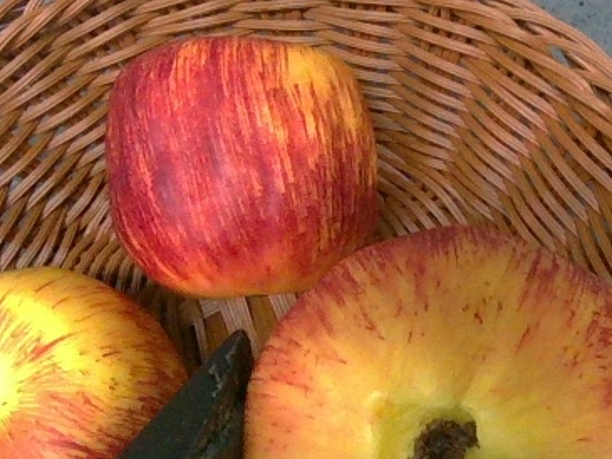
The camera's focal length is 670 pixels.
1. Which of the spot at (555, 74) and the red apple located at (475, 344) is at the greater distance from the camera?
The spot at (555, 74)
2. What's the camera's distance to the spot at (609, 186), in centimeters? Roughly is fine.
17 cm
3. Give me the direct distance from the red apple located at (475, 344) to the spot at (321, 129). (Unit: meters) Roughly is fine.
0.09 m
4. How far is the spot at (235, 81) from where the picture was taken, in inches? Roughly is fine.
6 in
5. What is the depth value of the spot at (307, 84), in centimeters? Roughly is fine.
16 cm
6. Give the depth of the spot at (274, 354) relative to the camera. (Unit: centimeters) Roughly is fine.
9 cm
